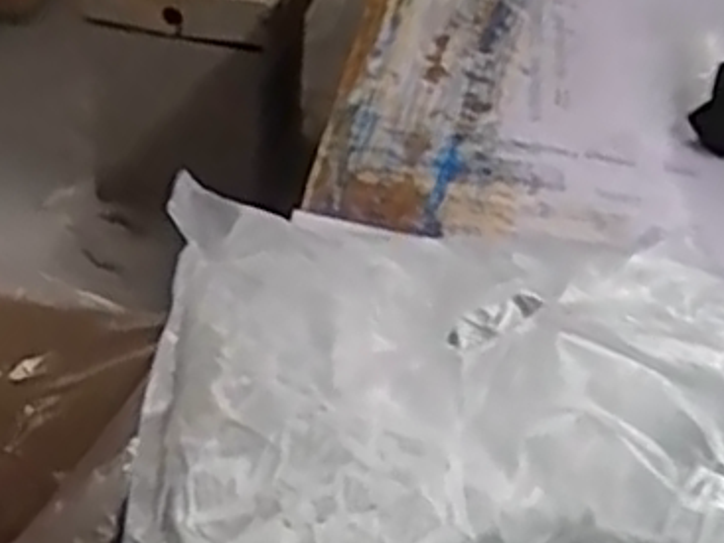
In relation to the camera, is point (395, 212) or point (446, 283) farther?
point (395, 212)

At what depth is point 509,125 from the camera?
131.3 centimetres

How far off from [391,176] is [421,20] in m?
0.384

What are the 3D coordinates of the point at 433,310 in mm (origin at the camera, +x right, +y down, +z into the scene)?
(52, 29, 868)

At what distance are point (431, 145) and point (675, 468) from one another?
57.2cm

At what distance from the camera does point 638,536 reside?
72.7 cm

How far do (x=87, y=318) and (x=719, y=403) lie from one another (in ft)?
2.026

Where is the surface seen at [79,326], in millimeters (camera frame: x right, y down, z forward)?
(-273, 54, 1149)

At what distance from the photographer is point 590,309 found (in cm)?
90.3

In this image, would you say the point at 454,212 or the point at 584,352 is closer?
the point at 584,352

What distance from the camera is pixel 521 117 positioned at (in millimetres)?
1311

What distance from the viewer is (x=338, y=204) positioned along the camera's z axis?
1.110 meters

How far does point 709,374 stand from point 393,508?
276mm

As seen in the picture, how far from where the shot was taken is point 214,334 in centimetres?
86.3

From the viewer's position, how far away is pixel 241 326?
833 millimetres

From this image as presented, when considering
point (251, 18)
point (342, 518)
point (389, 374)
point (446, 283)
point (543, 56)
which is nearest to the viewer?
point (342, 518)

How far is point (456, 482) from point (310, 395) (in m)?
0.117

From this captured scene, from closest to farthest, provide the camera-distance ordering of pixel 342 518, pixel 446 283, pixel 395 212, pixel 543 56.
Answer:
pixel 342 518
pixel 446 283
pixel 395 212
pixel 543 56

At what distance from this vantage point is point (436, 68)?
1389mm

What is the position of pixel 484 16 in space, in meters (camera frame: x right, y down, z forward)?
(0.158, -0.328, 1.530)

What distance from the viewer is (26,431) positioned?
114.4 centimetres

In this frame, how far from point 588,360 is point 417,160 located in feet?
1.441

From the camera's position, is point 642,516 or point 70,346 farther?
point 70,346
